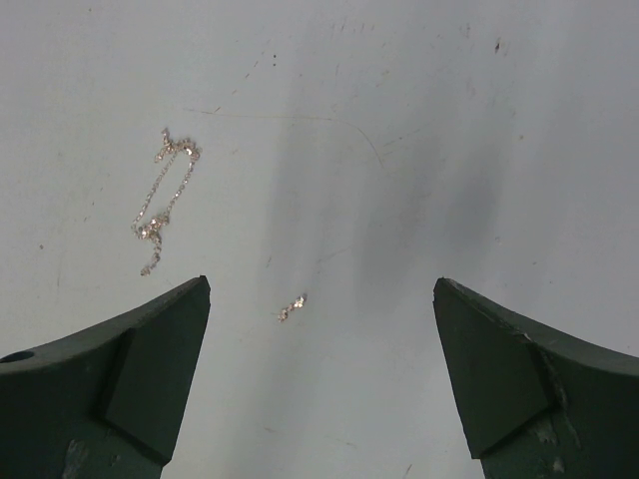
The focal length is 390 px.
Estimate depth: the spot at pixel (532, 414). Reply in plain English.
It's about 79 mm away.

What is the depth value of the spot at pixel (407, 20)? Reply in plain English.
Estimated at 267 mm.

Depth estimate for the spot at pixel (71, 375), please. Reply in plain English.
It's roughly 69 mm from the lens.

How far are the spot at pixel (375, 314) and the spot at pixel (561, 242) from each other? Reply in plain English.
About 126 mm.

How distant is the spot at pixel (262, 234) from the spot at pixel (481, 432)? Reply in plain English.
About 219 mm, straight-line.

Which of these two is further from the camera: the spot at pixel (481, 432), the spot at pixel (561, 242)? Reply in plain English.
The spot at pixel (561, 242) sits farther back.

